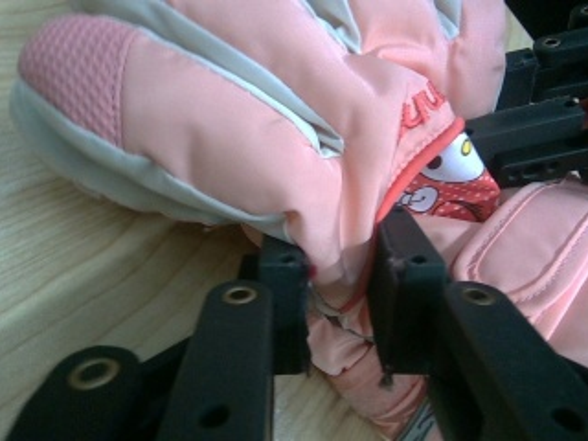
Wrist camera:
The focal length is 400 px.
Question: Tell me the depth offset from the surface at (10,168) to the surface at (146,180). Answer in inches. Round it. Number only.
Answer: -1

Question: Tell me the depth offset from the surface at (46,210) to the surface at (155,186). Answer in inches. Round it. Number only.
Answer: -1

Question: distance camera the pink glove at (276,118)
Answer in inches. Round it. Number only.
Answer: 3

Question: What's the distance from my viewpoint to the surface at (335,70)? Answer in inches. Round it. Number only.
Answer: 3

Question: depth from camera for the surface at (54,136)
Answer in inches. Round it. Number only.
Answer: 3

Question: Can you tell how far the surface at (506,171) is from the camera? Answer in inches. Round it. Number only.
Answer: 4

